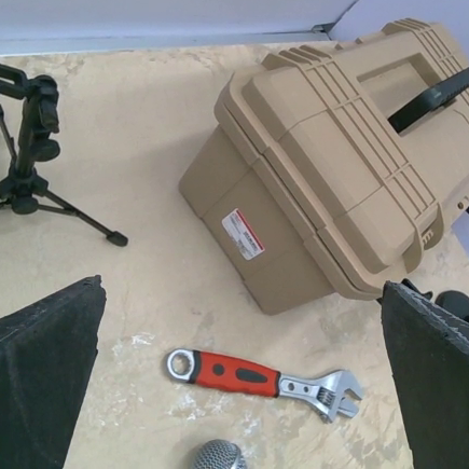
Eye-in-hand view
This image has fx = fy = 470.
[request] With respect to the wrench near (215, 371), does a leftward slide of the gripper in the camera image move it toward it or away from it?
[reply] toward it
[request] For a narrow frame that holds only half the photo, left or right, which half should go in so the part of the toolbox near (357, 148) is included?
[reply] right
